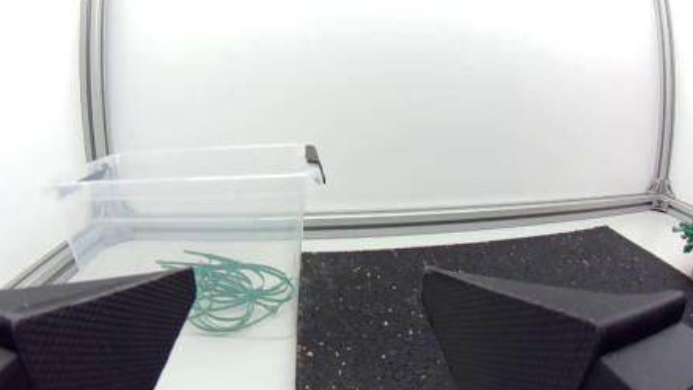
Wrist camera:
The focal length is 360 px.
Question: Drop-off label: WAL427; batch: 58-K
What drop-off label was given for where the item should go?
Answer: The drop-off label is WAL427.

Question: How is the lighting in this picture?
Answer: The lighting is bright and fairly even, with the white walls looking almost washed out.

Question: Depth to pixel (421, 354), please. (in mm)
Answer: 303 mm.

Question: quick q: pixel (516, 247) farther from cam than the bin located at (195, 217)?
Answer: Yes.

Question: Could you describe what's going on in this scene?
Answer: Two dark, textured gripper fingers reach in from the bottom of the view toward a white-walled work area framed with metal rails. On the left is a clear plastic container with a tangle of thin green strands inside, and to its right is a black speckled mat. A bit of something green and branching peeks in at the right edge.

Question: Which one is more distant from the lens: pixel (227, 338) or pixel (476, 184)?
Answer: Pixel (476, 184).

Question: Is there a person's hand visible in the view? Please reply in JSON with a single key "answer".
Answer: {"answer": "no"}

